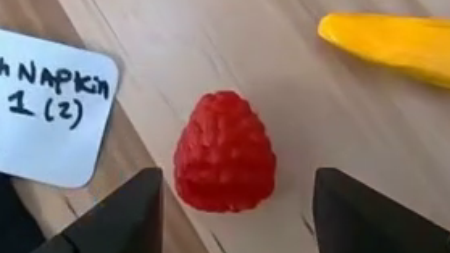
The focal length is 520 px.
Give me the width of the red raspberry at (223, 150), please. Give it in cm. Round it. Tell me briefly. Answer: Probably around 2 cm.
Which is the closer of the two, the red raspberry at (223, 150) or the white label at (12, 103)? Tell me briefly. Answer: The red raspberry, it seems.
